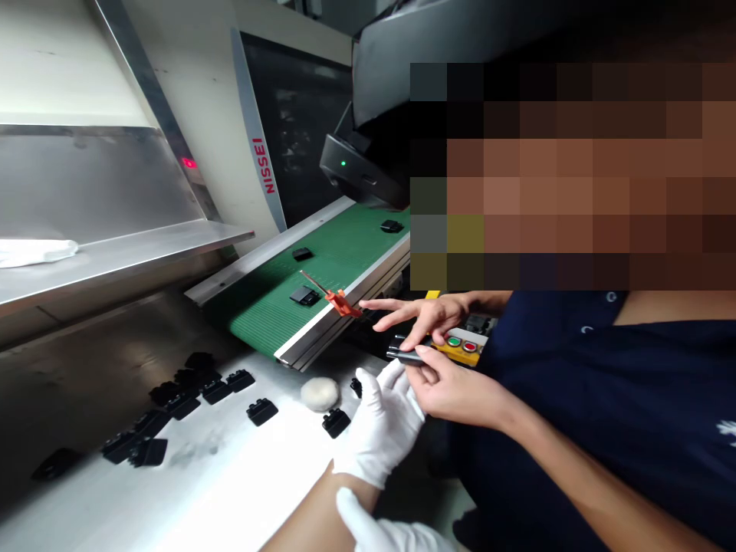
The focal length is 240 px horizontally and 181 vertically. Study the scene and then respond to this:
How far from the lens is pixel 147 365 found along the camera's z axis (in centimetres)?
58.4

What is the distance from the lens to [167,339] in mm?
669

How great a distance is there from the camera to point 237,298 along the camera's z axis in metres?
0.621

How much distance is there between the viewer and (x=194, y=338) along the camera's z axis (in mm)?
682

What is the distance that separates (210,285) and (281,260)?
212 mm

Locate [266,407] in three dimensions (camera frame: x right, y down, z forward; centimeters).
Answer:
(-20.9, 35.8, 47.9)

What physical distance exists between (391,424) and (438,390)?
0.088 metres

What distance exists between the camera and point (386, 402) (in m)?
0.298

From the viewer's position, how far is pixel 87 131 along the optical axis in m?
0.371

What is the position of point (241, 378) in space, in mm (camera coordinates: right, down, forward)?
(-298, 320, 546)

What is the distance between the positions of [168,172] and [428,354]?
668mm

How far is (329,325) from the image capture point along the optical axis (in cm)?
50.6

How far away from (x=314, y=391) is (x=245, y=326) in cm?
24.2

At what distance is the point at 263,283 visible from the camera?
0.637 meters

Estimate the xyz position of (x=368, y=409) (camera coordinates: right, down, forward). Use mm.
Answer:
(0, 201, 276)

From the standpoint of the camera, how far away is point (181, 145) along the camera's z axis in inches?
18.76
